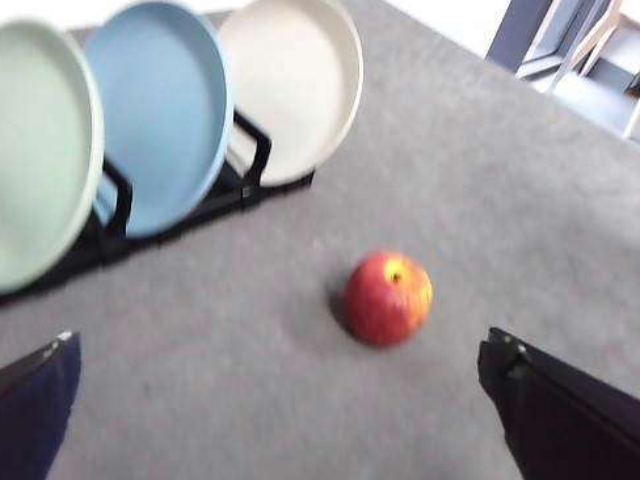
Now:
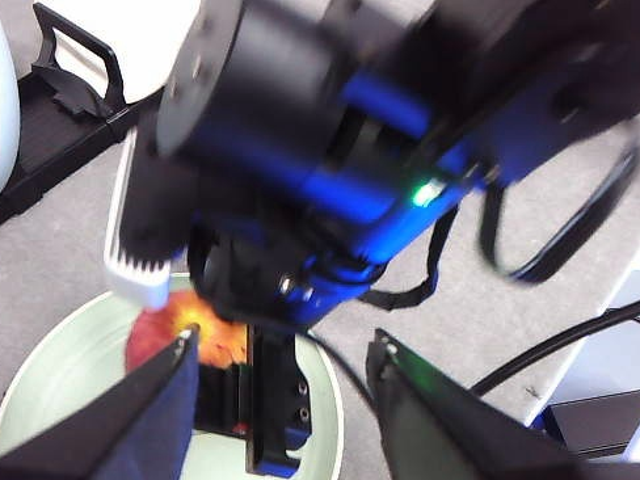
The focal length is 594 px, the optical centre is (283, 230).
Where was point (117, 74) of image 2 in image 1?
[264, 156]
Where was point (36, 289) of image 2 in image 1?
[166, 300]
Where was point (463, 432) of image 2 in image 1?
on the gripper
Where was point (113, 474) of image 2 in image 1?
on the gripper
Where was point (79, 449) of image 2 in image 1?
on the gripper
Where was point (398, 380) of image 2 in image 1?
on the gripper
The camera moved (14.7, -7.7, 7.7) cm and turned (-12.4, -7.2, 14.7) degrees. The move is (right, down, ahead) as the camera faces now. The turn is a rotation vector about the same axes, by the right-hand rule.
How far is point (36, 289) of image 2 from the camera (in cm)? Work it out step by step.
In image 1: (166, 300)
Lens distortion: small
With the camera's turn undone = (166, 300) rotated by (12.4, 7.2, -14.7) degrees = (247, 189)
Shift in x = 247 - 36 = 211 px
Pixels from centre = 247 - 283 = -36 px
Depth = (focal length * move right - pixels from centre * move ahead) / shift = (594 * 14.7 - (-36) * 7.7) / 211 = (8731.8 - (-277.2)) / 211 = 9009 / 211 = 42.7 cm
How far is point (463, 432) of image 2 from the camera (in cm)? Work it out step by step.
In image 1: it moves with the camera, so can't triangulate
Depth by eye ~ 8.7 cm
